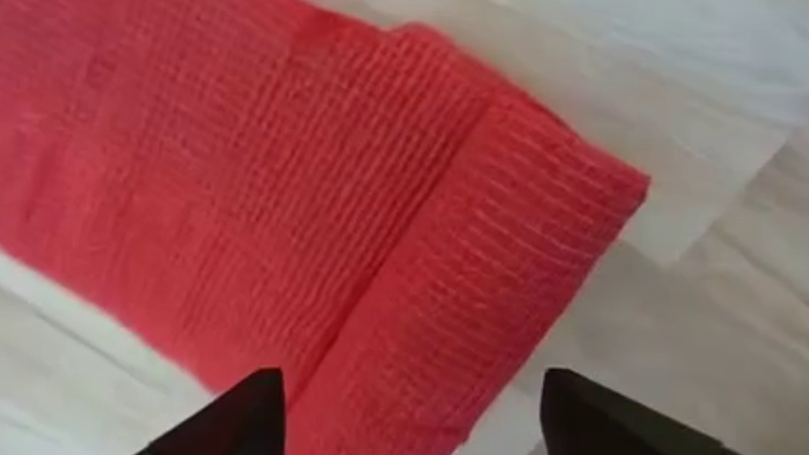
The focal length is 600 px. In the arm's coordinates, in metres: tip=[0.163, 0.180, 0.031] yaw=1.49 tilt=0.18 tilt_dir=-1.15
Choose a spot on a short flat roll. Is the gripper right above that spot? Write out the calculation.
Short flat roll: pixel (463, 309)
Going straight down, the gripper lands at: (428, 363)
Error right in the image ≈ 0.006 m
Error up in the image ≈ 0.012 m
Image right, in the arm's axes = (cos(yaw), sin(yaw)) = (cos(1.49), sin(1.49)) = (0.081, 0.997)
Image up, in the arm's axes = (-sin(yaw), cos(yaw)) = (-0.997, 0.081)
Move = error right * image right + error up * image up = 0.006 * (0.081, 0.997) + 0.012 * (-0.997, 0.081) = (-0.011, 0.007) m
Target = tip + move = (0.163, 0.180) + (-0.011, 0.007) = (0.152, 0.187) m
Length of the move = sqrt((-0.011)^2 + 0.007^2) = 0.013 m
Lined up (within 0.02 m)? 0.013 < 0.02, so yes
